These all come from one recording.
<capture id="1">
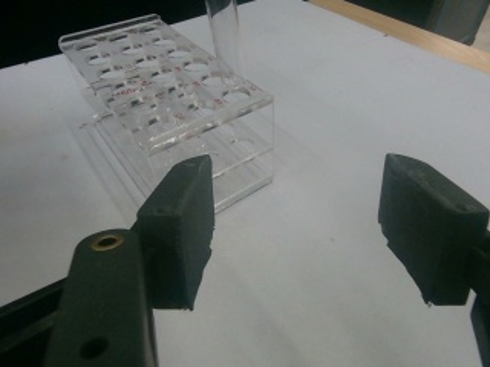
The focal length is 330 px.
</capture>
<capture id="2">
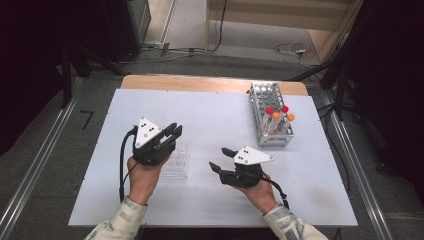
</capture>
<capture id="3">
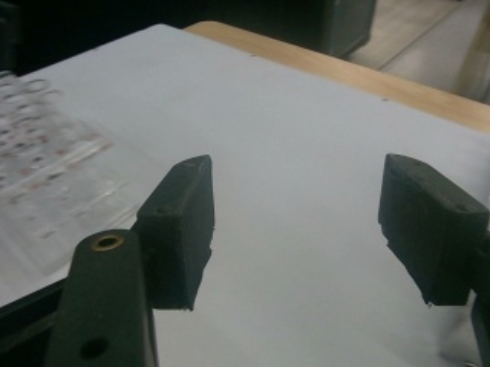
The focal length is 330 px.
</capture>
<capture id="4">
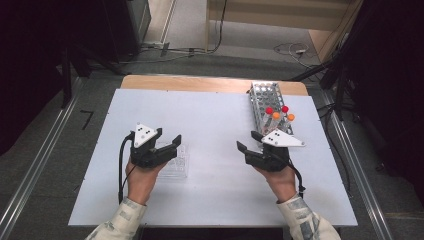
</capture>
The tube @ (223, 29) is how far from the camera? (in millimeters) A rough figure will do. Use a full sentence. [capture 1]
The distance from the camera to the tube @ (223, 29) is 171 mm.
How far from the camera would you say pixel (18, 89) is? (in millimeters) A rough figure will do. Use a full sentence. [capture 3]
Relative to the camera, pixel (18, 89) sits at a depth of 289 mm.
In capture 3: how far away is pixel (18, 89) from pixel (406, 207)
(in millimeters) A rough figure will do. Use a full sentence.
The distance separating pixel (406, 207) and pixel (18, 89) is roughly 317 mm.
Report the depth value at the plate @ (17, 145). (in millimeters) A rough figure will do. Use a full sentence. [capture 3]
The camera's distance to the plate @ (17, 145) comes out to 238 mm.
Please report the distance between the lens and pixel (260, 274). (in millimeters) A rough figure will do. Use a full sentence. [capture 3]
Pixel (260, 274) has a depth from the camera of 233 mm.
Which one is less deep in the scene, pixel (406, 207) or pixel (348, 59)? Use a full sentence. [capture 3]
The nearer to the camera, of pixel (406, 207) and pixel (348, 59), is pixel (406, 207).
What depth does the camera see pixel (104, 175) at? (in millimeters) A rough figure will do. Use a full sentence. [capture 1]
Pixel (104, 175) is at a depth of 258 mm.
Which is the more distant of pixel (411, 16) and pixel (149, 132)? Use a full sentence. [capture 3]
Measured from the camera, the farther of pixel (411, 16) and pixel (149, 132) is pixel (411, 16).
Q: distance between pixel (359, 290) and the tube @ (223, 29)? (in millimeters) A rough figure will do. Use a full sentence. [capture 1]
The distance from pixel (359, 290) to the tube @ (223, 29) is 158 mm.
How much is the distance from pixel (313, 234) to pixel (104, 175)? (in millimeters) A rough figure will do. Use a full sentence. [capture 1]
The direct distance between pixel (313, 234) and pixel (104, 175) works out to 160 mm.
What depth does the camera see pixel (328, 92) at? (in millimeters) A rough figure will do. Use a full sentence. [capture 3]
Pixel (328, 92) has a depth from the camera of 398 mm.
